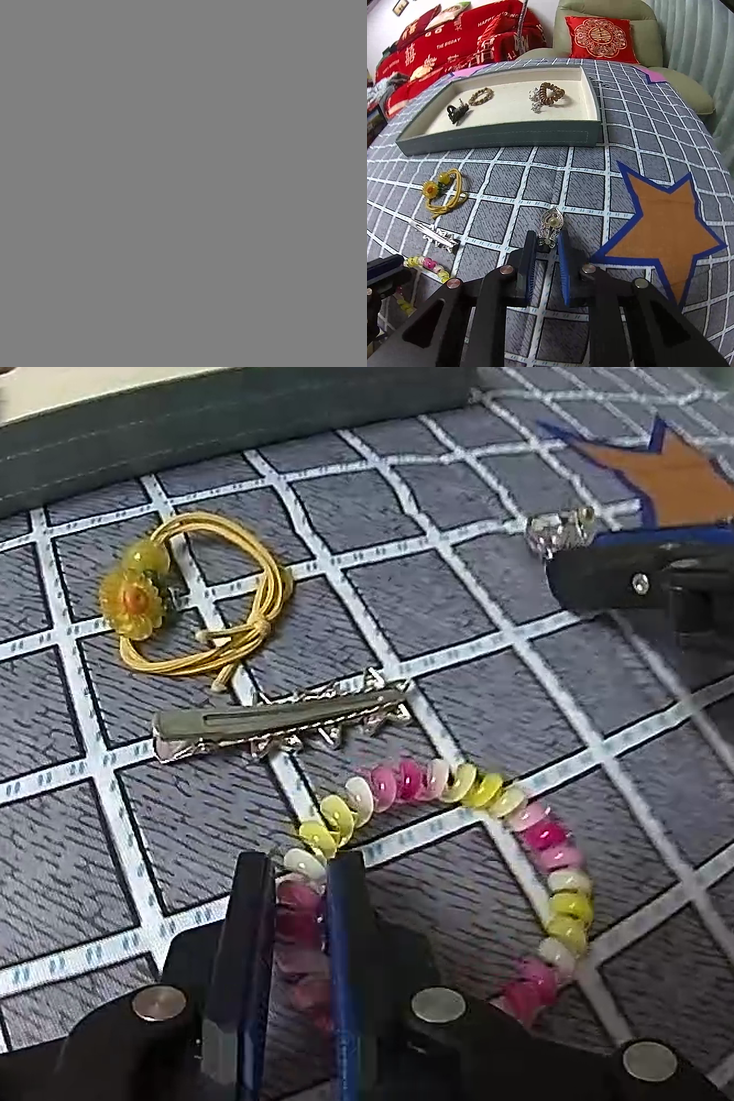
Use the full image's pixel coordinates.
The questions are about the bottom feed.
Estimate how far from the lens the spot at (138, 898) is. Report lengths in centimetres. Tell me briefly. About 13.1 centimetres.
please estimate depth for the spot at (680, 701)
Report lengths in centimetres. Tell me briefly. Roughly 18.8 centimetres from the viewpoint.
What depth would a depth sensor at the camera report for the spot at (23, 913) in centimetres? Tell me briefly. 12.4 centimetres or so.
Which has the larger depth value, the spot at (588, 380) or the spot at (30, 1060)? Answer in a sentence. That would be the spot at (588, 380).
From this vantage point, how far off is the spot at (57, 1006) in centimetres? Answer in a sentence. The spot at (57, 1006) sits about 11.5 centimetres away.
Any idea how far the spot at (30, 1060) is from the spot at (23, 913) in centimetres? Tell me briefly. 6.3 centimetres or so.
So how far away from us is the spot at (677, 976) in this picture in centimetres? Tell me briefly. 13.9 centimetres.
